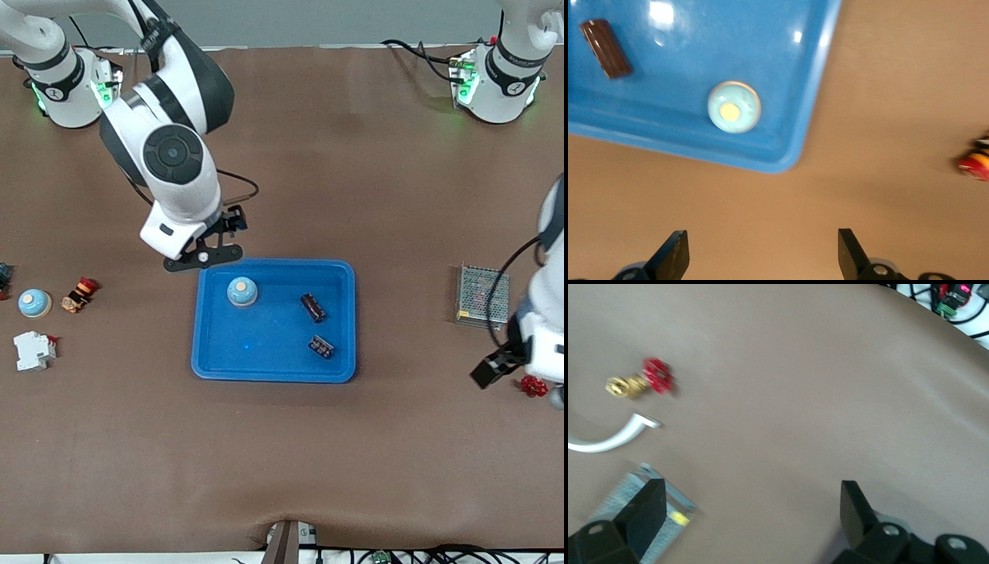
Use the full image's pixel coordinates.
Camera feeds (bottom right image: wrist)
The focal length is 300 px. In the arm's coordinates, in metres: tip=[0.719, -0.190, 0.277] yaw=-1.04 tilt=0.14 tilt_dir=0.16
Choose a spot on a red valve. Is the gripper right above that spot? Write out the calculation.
Red valve: at (649, 378)
Going straight down, the gripper lands at: (756, 434)
Gap right in the image: about -0.137 m
Gap up in the image: about 0.083 m
Image right, in the arm's axes = (cos(yaw), sin(yaw)) = (cos(-1.04), sin(-1.04)) = (0.506, -0.862)
Image up, in the arm's axes = (-sin(yaw), cos(yaw)) = (0.862, 0.506)
Move = gap right * image right + gap up * image up = -0.137 * (0.506, -0.862) + 0.083 * (0.862, 0.506) = (0.002, 0.160) m
Target = tip + move = (0.719, -0.190) + (0.002, 0.160) = (0.721, -0.030) m
Distance to move = sqrt(0.002^2 + 0.160^2) = 0.160 m
Lined up (within 0.02 m)? 0.160 >= 0.02, so no
